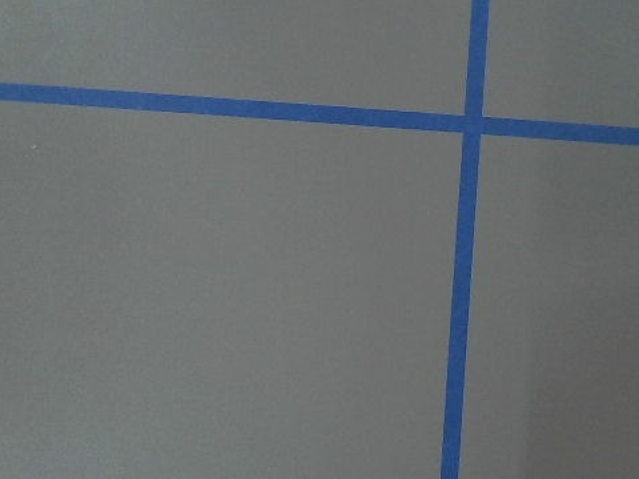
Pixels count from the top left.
> Looking at this photo, what's the depth of point (61, 281)?
(1) 77.0 cm (2) 168.8 cm (3) 35.1 cm (4) 369.9 cm
(3) 35.1 cm
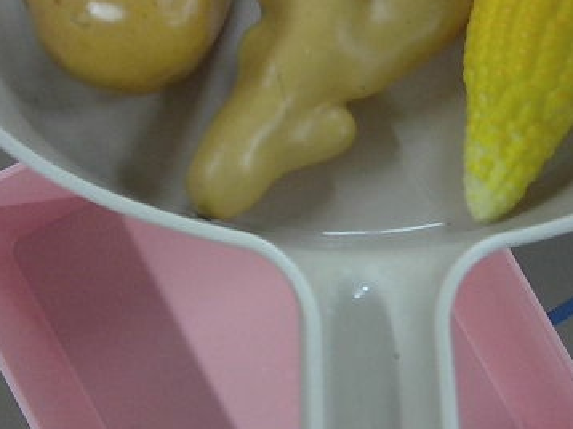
> Looking at this photo, what's the depth of point (136, 127)?
(1) 19.0 cm (2) 10.3 cm (3) 64.2 cm (4) 34.9 cm
(1) 19.0 cm
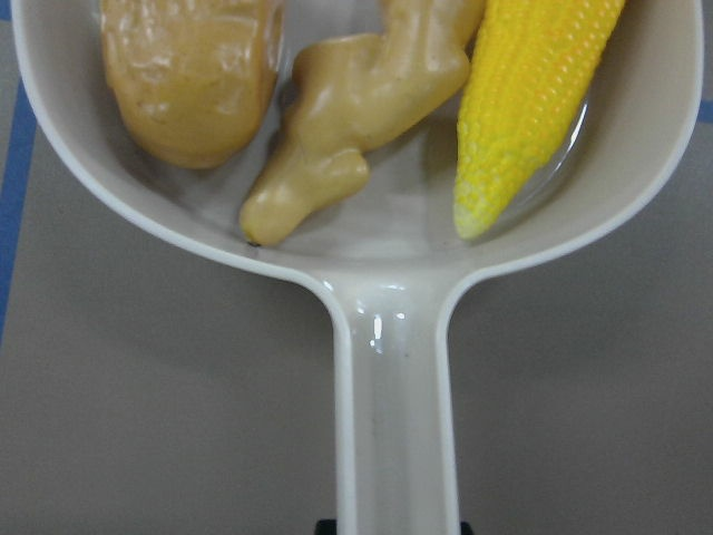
> Looking at this photo, what's the depth of point (42, 517)?
(1) 33.6 cm (2) 19.9 cm
(2) 19.9 cm
